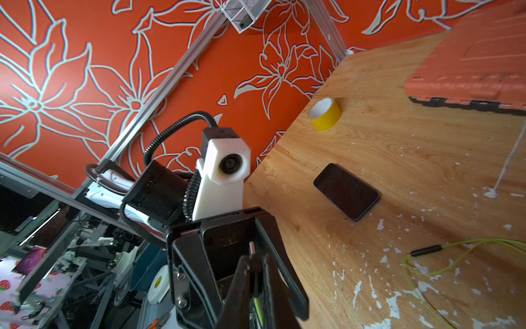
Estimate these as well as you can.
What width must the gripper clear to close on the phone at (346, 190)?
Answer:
7.3 centimetres
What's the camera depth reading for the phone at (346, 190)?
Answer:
40.9 centimetres
